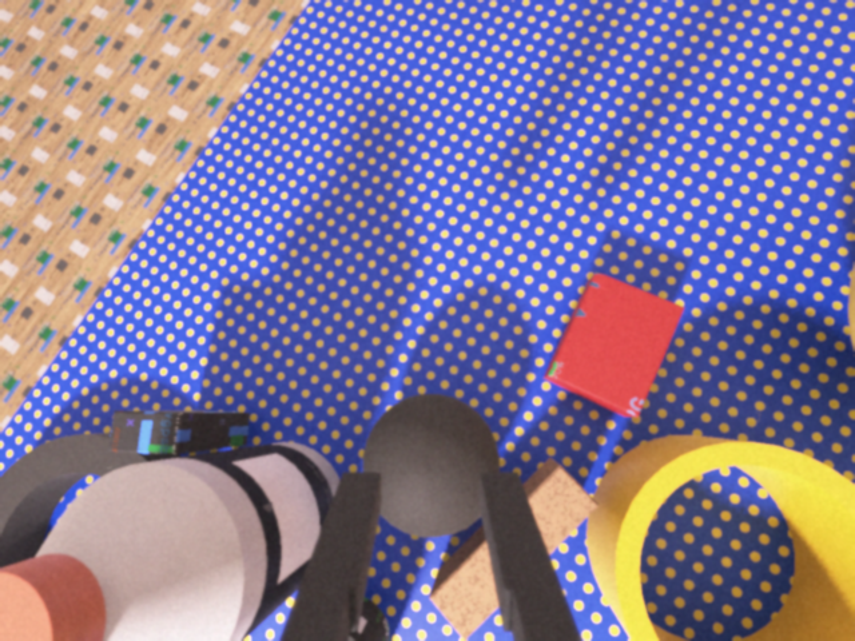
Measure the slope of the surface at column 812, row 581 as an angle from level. 90 deg
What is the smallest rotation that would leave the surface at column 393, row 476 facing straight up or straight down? 23 deg
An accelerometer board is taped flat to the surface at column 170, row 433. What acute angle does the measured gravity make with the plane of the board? 89 deg
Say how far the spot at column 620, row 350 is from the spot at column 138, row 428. 7.9 inches
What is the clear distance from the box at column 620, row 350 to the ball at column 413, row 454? 1.3 inches
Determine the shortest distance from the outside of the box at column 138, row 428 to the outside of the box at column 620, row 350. 5.8 inches
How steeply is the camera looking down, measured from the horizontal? 76 deg
